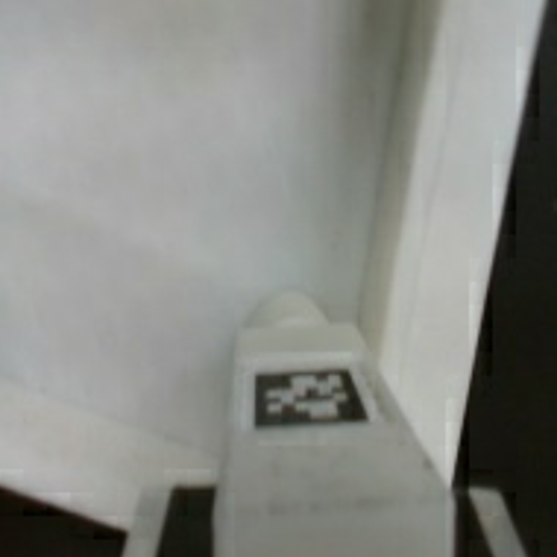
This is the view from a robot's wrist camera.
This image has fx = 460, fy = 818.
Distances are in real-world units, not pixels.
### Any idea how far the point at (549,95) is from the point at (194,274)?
Around 12.1 centimeters, point to point.

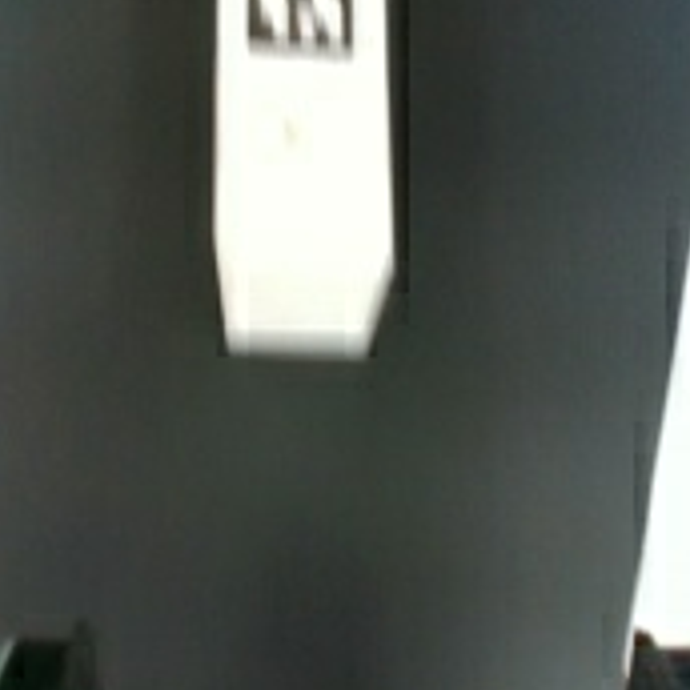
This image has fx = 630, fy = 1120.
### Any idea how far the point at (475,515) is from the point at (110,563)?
Around 7.5 centimeters, point to point.

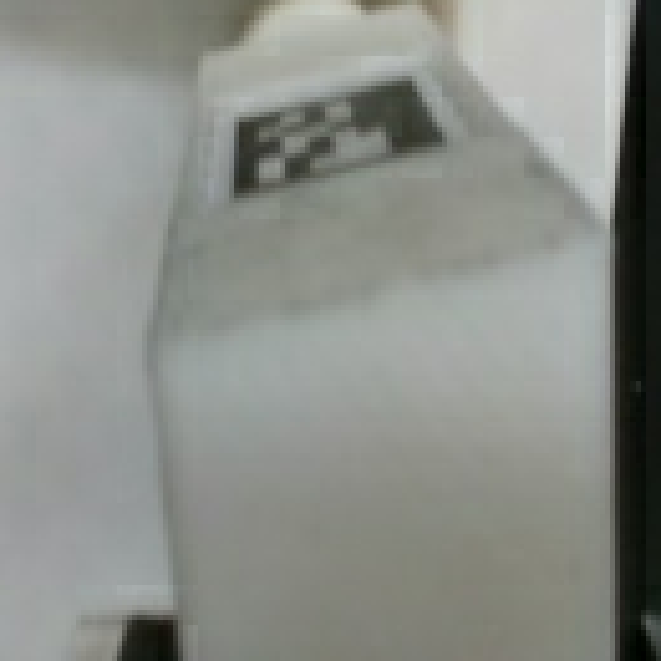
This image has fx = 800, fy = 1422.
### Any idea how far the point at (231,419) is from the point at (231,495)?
Around 0.4 centimeters, point to point.

